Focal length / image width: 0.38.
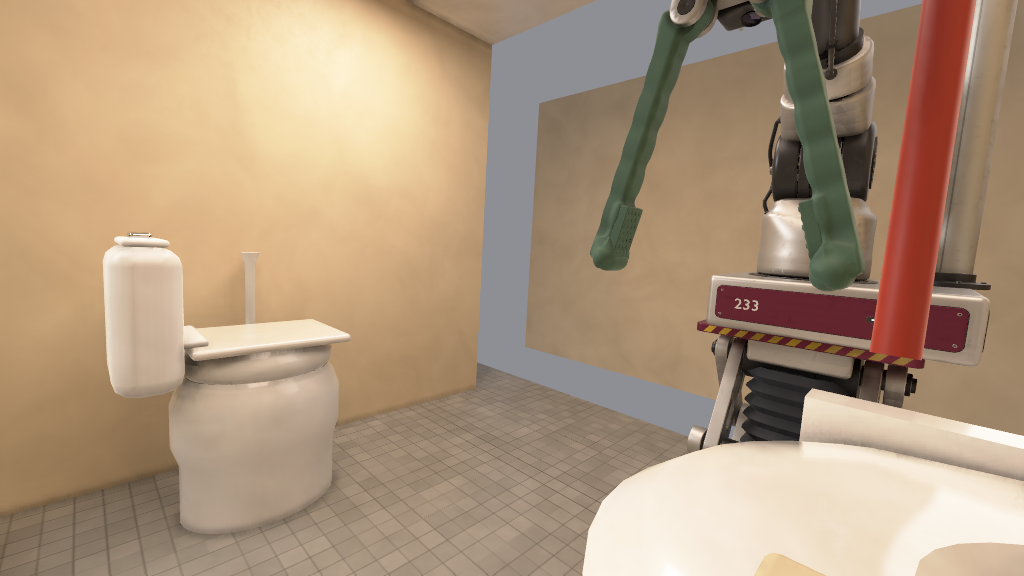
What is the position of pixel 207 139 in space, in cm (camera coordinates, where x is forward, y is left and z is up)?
(185.9, 135.5, 66.1)

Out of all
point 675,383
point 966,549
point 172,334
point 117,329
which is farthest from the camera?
point 675,383

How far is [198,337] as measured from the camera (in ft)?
4.781

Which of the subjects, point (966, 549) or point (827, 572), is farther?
point (966, 549)

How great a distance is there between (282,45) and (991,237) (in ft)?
12.431

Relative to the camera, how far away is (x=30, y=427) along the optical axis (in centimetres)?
157.2

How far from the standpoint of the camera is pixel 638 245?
364.4 centimetres

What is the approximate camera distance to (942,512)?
0.362m

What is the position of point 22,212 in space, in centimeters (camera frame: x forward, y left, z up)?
(150.1, 175.9, 27.1)

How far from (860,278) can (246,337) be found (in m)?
1.821

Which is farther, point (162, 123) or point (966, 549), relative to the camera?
point (162, 123)

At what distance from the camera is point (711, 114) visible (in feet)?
10.470

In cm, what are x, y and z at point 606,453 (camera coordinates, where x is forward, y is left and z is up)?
(228.3, -51.6, -90.4)

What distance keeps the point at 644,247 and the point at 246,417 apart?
3.084 meters

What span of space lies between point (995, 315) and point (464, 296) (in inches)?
119.24

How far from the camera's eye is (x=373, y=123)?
7.857ft

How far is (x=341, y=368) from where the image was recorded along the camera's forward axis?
7.927 ft

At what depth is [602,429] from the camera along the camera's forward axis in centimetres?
258.8

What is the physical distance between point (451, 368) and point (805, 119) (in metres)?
2.950

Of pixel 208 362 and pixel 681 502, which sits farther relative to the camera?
pixel 208 362

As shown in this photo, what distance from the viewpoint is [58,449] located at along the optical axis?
64.21 inches

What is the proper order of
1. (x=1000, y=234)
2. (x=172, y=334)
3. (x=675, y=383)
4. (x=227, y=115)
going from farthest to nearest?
1. (x=675, y=383)
2. (x=1000, y=234)
3. (x=227, y=115)
4. (x=172, y=334)

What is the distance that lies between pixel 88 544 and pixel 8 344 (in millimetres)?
773
